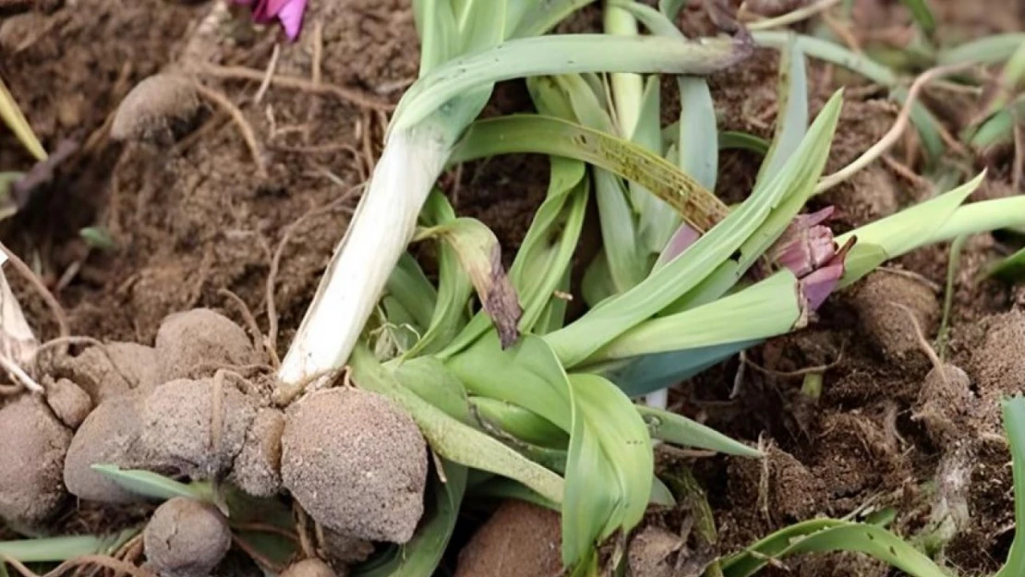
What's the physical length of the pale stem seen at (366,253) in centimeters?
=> 9.6
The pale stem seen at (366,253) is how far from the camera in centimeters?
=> 54.9
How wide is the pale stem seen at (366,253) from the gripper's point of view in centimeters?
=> 1.9
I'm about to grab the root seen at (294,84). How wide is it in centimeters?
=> 0.4
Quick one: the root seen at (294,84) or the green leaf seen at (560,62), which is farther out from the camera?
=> root
